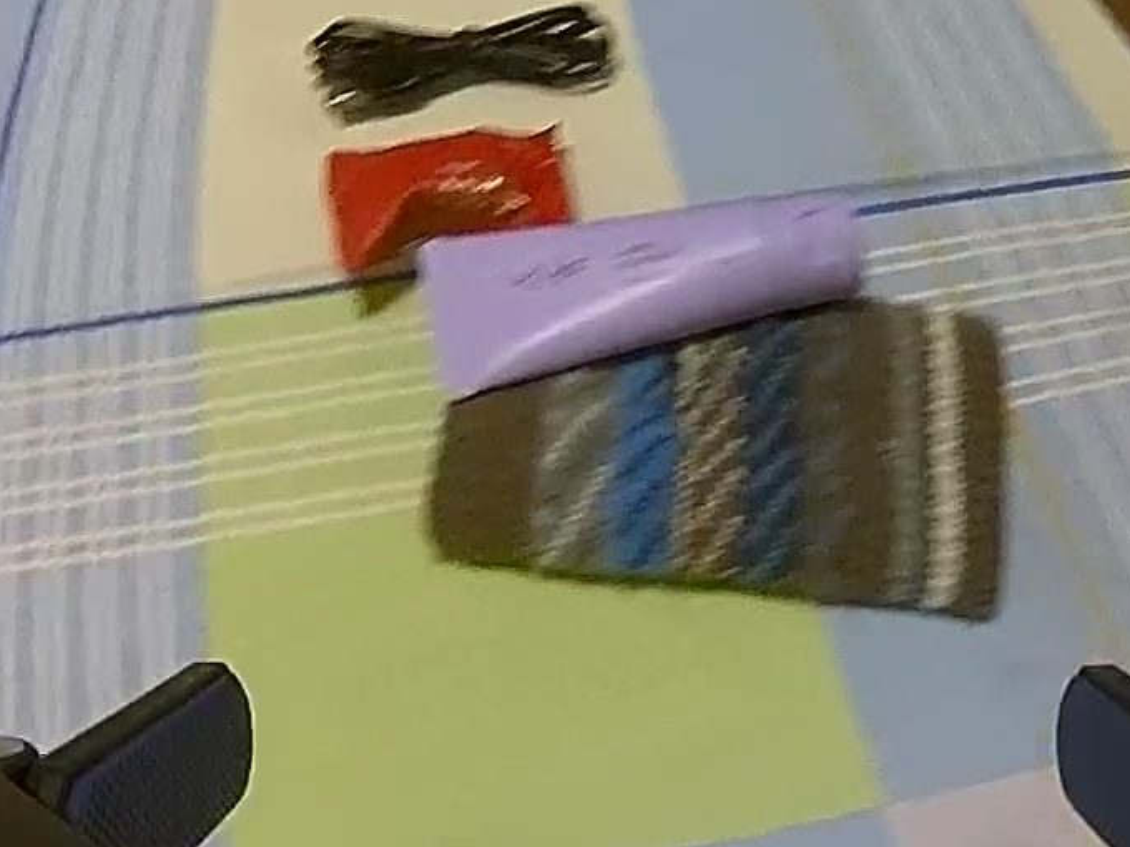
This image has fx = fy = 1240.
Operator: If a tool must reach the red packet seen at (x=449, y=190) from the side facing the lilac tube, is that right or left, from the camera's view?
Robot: right
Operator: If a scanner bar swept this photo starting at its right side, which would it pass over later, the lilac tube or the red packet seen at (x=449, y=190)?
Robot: the red packet
